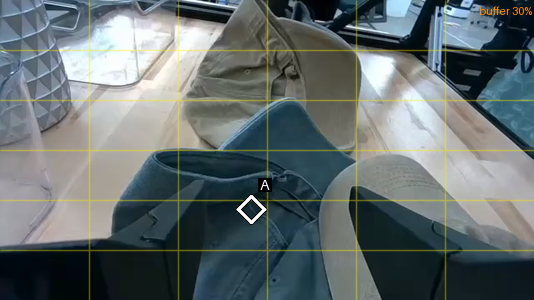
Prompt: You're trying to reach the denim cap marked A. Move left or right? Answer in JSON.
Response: {"estimate": "left"}

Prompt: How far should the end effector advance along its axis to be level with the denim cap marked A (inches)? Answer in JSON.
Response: {"estimate_in": 3.7}

